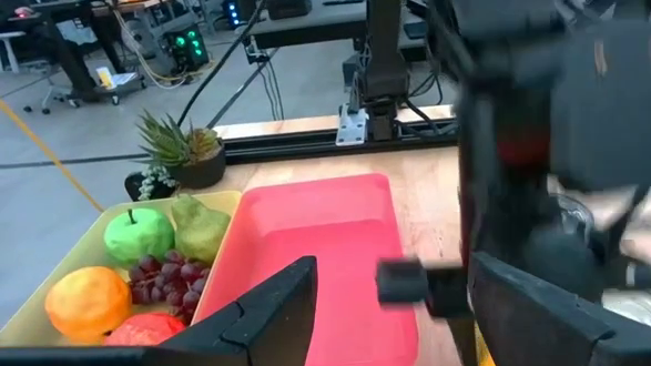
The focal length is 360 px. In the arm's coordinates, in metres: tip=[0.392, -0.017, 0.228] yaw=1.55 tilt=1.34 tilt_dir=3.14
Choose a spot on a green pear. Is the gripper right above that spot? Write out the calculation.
Green pear: pixel (201, 222)
Going straight down, the gripper lands: below the image
Error right in the image ~ -0.211 m
Error up in the image ~ 0.259 m
Image right, in the arm's axes = (cos(yaw), sin(yaw)) = (cos(1.55), sin(1.55)) = (0.021, 1.000)
Image up, in the arm's axes = (-sin(yaw), cos(yaw)) = (-1.000, 0.021)
Move = error right * image right + error up * image up = -0.211 * (0.021, 1.000) + 0.259 * (-1.000, 0.021) = (-0.263, -0.206) m
Goal = tip + move = (0.392, -0.017) + (-0.263, -0.206) = (0.129, -0.223) m
Length of the move = sqrt((-0.263)**2 + (-0.206)**2) = 0.334 m
Lined up (within 0.02 m)? 0.334 >= 0.02, so no
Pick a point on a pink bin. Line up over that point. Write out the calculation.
Pink bin: pixel (326, 220)
Going straight down, the gripper lands: below the image
Error right in the image ~ -0.071 m
Error up in the image ~ 0.296 m
Image right, in the arm's axes = (cos(yaw), sin(yaw)) = (cos(1.55), sin(1.55)) = (0.021, 1.000)
Image up, in the arm's axes = (-sin(yaw), cos(yaw)) = (-1.000, 0.021)
Move = error right * image right + error up * image up = -0.071 * (0.021, 1.000) + 0.296 * (-1.000, 0.021) = (-0.297, -0.065) m
Goal = tip + move = (0.392, -0.017) + (-0.297, -0.065) = (0.095, -0.082) m
Length of the move = sqrt((-0.297)**2 + (-0.065)**2) = 0.304 m
Lined up before the move (within 0.02 m)? 0.304 >= 0.02, so no
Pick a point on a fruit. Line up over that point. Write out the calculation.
Fruit: pixel (87, 301)
Going straight down, the gripper lands: below the image
Error right in the image ~ -0.295 m
Error up in the image ~ 0.159 m
Image right, in the arm's axes = (cos(yaw), sin(yaw)) = (cos(1.55), sin(1.55)) = (0.021, 1.000)
Image up, in the arm's axes = (-sin(yaw), cos(yaw)) = (-1.000, 0.021)
Move = error right * image right + error up * image up = -0.295 * (0.021, 1.000) + 0.159 * (-1.000, 0.021) = (-0.165, -0.292) m
Goal = tip + move = (0.392, -0.017) + (-0.165, -0.292) = (0.227, -0.309) m
Length of the move = sqrt((-0.165)**2 + (-0.292)**2) = 0.335 m
Lined up before the move (within 0.02 m)? 0.335 >= 0.02, so no
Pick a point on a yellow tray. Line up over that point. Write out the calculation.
Yellow tray: pixel (28, 331)
Going straight down, the gripper lands: below the image
Error right in the image ~ -0.362 m
Error up in the image ~ 0.148 m
Image right, in the arm's axes = (cos(yaw), sin(yaw)) = (cos(1.55), sin(1.55)) = (0.021, 1.000)
Image up, in the arm's axes = (-sin(yaw), cos(yaw)) = (-1.000, 0.021)
Move = error right * image right + error up * image up = -0.362 * (0.021, 1.000) + 0.148 * (-1.000, 0.021) = (-0.156, -0.359) m
Goal = tip + move = (0.392, -0.017) + (-0.156, -0.359) = (0.236, -0.376) m
Length of the move = sqrt((-0.156)**2 + (-0.359)**2) = 0.391 m
Lined up before the move (within 0.02 m)? 0.391 >= 0.02, so no
